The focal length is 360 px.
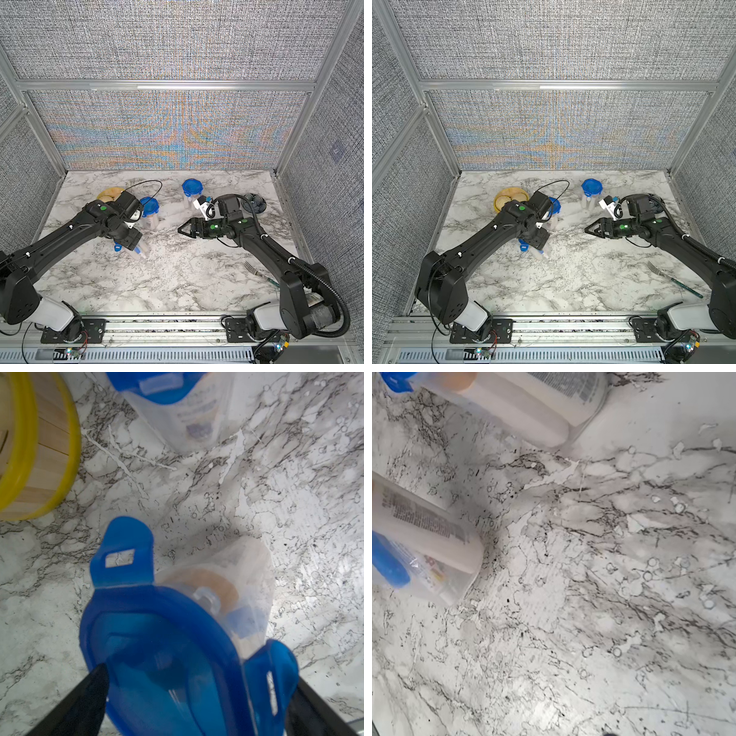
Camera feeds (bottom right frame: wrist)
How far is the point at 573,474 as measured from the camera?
280mm

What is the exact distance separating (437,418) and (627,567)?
26.7cm

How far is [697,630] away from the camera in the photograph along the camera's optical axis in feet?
0.738

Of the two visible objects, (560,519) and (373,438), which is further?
(373,438)

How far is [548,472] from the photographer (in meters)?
0.292

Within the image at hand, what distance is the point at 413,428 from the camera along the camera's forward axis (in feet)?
1.344

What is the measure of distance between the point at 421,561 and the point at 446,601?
5.4 centimetres

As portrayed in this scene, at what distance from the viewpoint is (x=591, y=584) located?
10.22 inches

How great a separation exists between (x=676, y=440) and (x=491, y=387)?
0.115 meters

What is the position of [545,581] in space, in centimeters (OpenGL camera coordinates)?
(-0.9, -1.9, -27.8)

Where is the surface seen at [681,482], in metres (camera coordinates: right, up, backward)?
(0.069, 0.039, -0.241)

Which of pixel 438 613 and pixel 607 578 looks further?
pixel 438 613

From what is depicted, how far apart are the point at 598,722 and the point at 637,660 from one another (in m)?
0.045

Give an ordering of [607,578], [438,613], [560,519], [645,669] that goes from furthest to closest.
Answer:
[438,613]
[560,519]
[607,578]
[645,669]

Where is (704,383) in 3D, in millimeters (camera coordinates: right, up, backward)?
(81, 92, -243)

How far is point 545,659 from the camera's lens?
0.268 m

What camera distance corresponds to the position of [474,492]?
1.101 ft

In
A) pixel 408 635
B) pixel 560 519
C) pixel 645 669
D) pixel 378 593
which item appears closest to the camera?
pixel 645 669

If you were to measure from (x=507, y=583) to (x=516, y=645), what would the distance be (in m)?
0.046

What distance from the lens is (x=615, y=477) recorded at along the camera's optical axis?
26.2 centimetres

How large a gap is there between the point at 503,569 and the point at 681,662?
5.49 inches

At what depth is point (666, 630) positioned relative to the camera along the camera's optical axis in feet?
0.764
